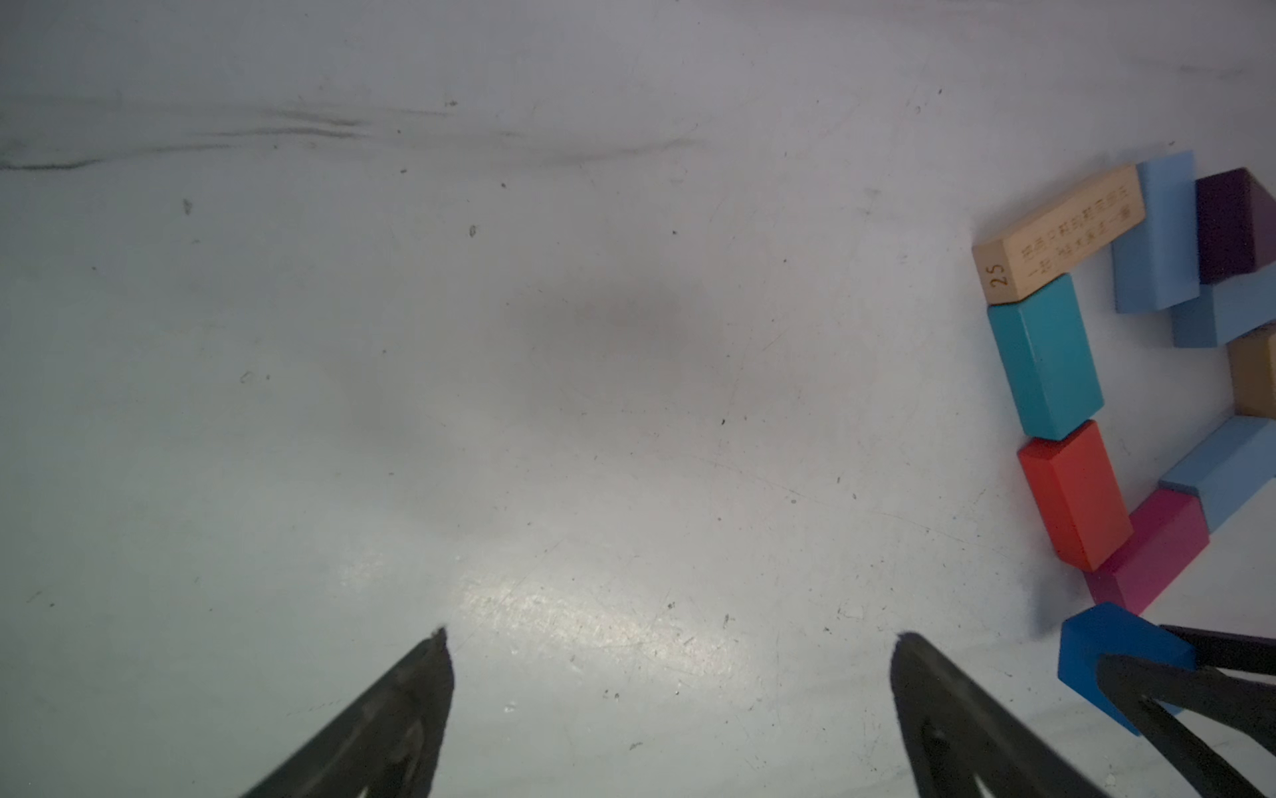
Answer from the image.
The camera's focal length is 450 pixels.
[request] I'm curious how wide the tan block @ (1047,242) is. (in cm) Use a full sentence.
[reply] Measured across, the tan block @ (1047,242) comes to 2.7 centimetres.
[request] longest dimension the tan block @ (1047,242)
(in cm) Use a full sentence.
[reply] The object referred to as the tan block @ (1047,242) is roughly 7.6 centimetres long.
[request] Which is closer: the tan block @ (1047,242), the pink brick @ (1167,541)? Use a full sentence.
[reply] The tan block @ (1047,242) and the pink brick @ (1167,541) differ in depth, and the closer of them is the tan block.
